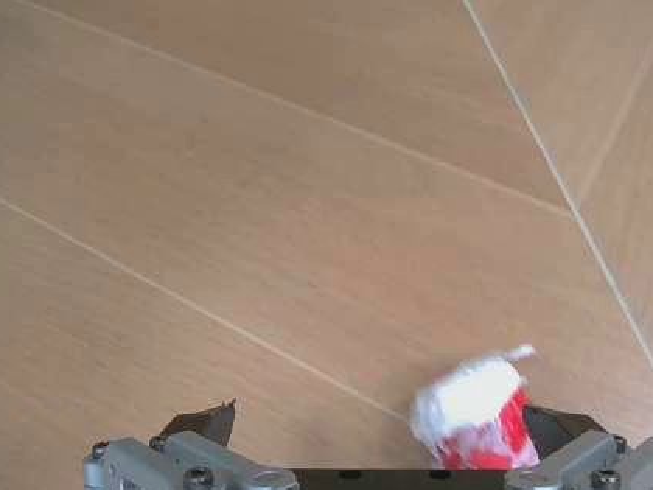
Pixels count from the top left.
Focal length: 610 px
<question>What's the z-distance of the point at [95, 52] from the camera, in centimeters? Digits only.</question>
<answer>43.7</answer>
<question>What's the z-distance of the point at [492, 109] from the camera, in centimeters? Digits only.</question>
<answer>36.7</answer>
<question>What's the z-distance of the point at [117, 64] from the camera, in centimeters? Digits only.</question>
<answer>42.8</answer>
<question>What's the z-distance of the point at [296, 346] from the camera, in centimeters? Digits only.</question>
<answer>31.5</answer>
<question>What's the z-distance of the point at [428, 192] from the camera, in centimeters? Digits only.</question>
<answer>34.6</answer>
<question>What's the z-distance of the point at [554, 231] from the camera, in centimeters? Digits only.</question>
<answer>32.5</answer>
